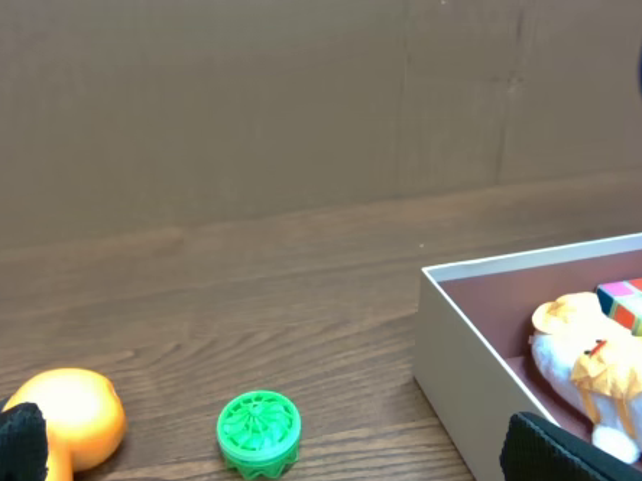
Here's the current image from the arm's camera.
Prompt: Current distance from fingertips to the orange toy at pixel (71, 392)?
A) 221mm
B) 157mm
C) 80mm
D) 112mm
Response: A

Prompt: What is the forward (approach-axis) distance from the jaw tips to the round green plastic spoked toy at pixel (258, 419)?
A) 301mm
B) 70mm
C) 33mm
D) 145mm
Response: D

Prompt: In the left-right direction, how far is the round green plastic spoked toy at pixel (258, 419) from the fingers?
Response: left by 11mm

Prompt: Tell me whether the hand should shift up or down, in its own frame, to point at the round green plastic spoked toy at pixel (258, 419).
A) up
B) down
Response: B

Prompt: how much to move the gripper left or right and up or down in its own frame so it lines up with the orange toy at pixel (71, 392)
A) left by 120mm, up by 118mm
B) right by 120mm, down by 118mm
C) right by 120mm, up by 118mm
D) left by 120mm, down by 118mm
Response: D

